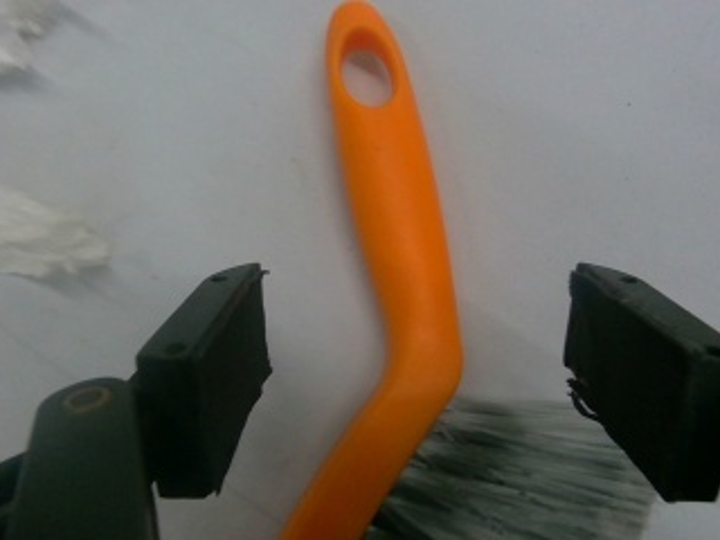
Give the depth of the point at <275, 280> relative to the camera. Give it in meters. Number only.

0.140

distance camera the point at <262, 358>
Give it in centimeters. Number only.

9.8

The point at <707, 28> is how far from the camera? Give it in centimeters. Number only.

15.2

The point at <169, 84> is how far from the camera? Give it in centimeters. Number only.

15.0

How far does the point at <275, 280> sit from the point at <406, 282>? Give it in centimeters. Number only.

3.8

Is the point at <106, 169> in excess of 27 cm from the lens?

No

